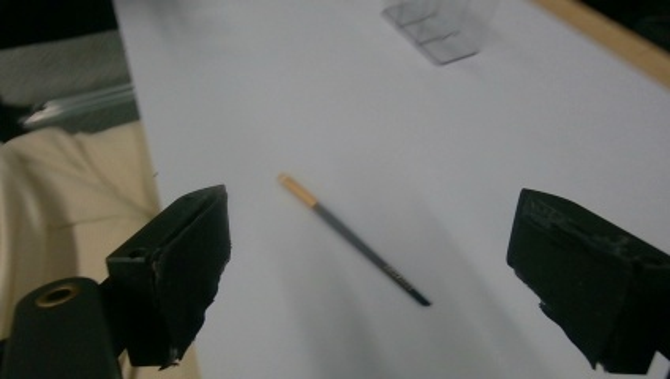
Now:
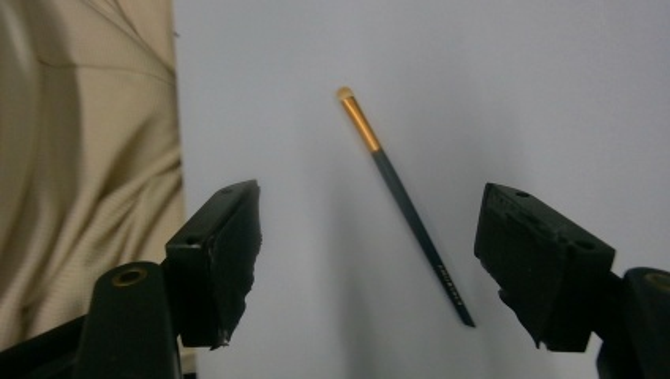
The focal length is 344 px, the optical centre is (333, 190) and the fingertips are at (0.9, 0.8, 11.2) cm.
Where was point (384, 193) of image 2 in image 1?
[328, 230]
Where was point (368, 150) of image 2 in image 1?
[308, 206]
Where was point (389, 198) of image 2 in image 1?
[333, 233]
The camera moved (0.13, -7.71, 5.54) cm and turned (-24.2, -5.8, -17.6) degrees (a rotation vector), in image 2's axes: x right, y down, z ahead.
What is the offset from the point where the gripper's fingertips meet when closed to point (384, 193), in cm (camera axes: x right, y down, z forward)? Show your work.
Match in image 1: (328, 230)
Lens distortion: small
Without the rotation = (328, 230) rotated by (24.2, 5.8, 17.6) degrees = (374, 85)
Disparity in y = 85 - 193 = -108 px
Pixels from centre = 85 - 190 = -105 px
Depth = (focal length × move down - pixels from centre × move ahead) / disparity = (344 × (-7.71) - (-105) × 5.54) / (-108) = (-2652.24 - (-581.7)) / (-108) = -2070.54 / (-108) = 19.2 cm
Right of the camera = (x - centre x) × depth / focal length = (384 - 333) × 19.2 / 344 = 2.8 cm
Down from the camera = (y - centre y) × depth / focal length = (193 - 190) × 19.2 / 344 = 0.2 cm
From the fingertips = (right, down, depth) - fingertips = (2.8, 0.2, 19.2) - (0.9, 0.8, 11.2) = (1.9, -0.6, 8.0) cm
Between the fingers? no
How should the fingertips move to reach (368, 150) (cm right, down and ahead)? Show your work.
Match in image 1: (308, 206)
Lens distortion: small
Without the rotation = (308, 206) rotated by (24.2, 5.8, 17.6) degrees = (362, 53)
Disparity in y = 53 - 150 = -97 px
Pixels from centre = 53 - 190 = -137 px
Depth = (focal length × move down - pixels from centre × move ahead) / disparity = (344 × (-7.71) - (-137) × 5.54) / (-97) = (-2652.24 - (-758.98)) / (-97) = -1893.26 / (-97) = 19.5 cm
Right of the camera = (x - centre x) × depth / focal length = (368 - 333) × 19.5 / 344 = 2.0 cm
Down from the camera = (y - centre y) × depth / focal length = (150 - 190) × 19.5 / 344 = -2.3 cm
From the fingertips = (right, down, depth) - fingertips = (2.0, -2.3, 19.5) - (0.9, 0.8, 11.2) = (1.1, -3.1, 8.3) cm
Between the fingers? no
